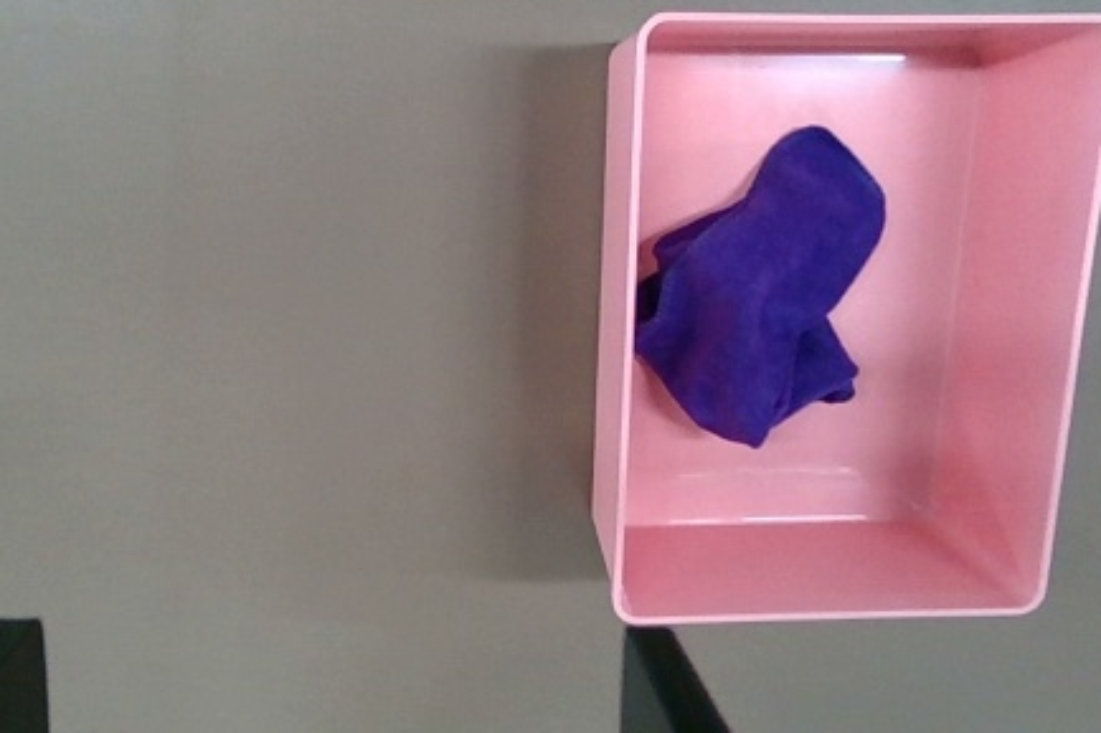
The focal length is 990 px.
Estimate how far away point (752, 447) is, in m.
0.579
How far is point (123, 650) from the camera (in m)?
0.636
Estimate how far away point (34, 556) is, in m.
0.620
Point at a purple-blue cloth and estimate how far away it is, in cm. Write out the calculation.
Position in the image: (734, 330)
Endpoints: (670, 389), (885, 211)
Apparent size = √((885 − 670)² + (389 − 211)²) = 279 px
Actual size ≈ 16.2 cm
Depth = focal length × actual size / apparent size = 990 × 16.2 / 279 = 57.5 cm
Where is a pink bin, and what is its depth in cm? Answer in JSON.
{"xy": [901, 500], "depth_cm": 63.0}
